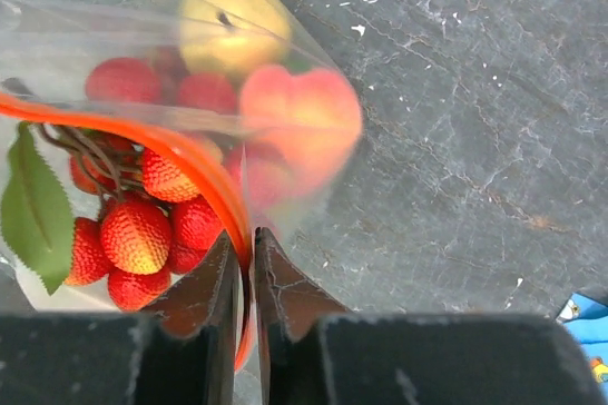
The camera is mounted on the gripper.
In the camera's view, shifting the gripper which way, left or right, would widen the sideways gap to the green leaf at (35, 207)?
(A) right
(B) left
(A)
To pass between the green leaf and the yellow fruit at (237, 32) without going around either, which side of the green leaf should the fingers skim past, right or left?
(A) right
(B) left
(A)
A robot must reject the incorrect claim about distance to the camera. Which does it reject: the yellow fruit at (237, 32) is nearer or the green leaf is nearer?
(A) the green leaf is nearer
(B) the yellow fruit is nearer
(B)
